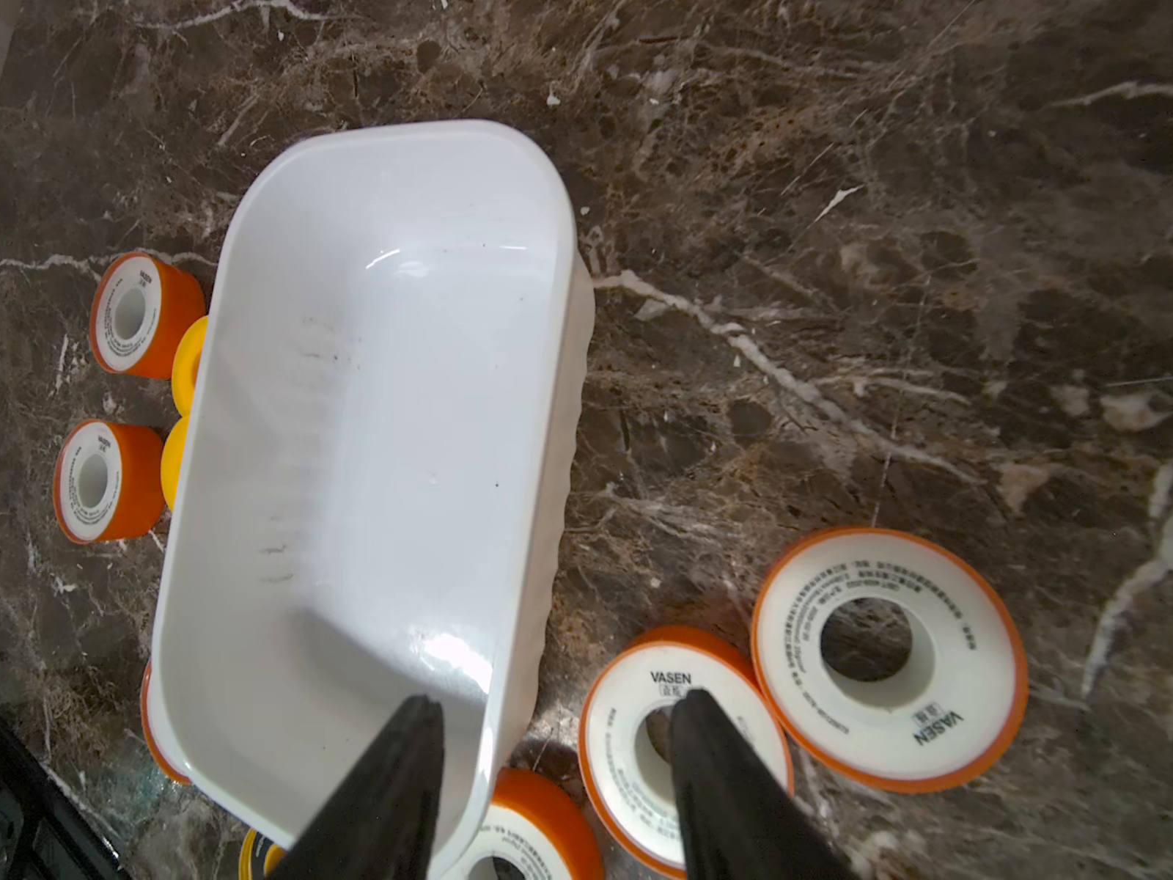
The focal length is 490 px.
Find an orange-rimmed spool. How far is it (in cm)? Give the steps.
Position in the image: (149, 301)
Endpoints: (117, 373), (167, 264)
Size in the image = sqrt((167 - 117)^2 + (373 - 264)^2) = 120 px
Physical size ≈ 7.1 cm
Depth = focal length * physical size / size in the image = 490 * 7.1 / 120 = 29.0 cm
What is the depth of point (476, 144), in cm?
17.3
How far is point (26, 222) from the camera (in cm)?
40.7
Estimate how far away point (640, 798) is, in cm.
17.5
